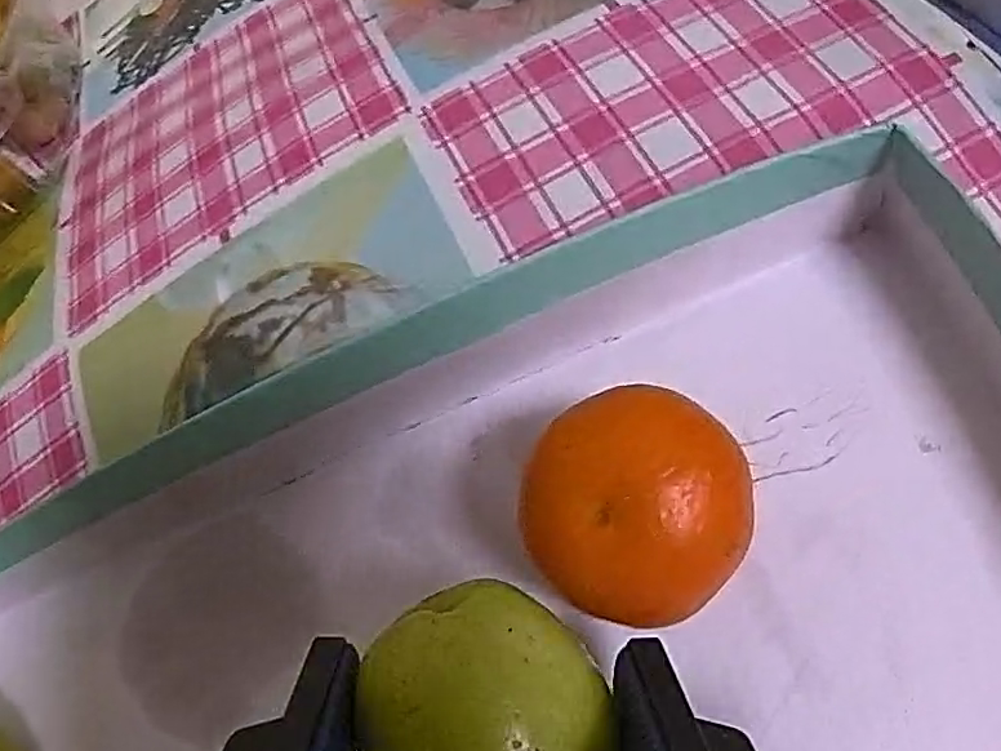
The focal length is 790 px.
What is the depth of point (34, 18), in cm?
25.3
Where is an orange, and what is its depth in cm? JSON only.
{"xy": [636, 498], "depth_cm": 11.9}
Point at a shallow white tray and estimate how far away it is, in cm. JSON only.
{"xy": [930, 644], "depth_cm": 12.2}
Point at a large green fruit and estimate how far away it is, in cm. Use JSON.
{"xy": [485, 738], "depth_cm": 10.1}
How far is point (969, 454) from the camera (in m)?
0.130
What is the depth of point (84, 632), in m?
0.185
